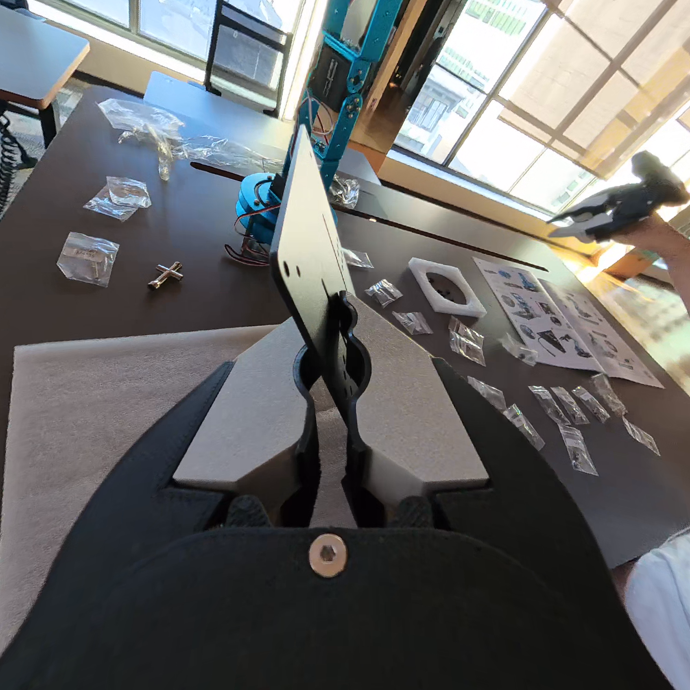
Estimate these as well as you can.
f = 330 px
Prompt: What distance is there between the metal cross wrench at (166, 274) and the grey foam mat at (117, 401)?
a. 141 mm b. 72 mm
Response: a.

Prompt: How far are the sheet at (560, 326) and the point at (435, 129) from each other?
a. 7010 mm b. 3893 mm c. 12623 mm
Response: b.

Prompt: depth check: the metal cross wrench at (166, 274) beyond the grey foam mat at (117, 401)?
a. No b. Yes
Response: b.

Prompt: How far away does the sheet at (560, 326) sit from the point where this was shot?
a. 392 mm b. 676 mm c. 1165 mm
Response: b.

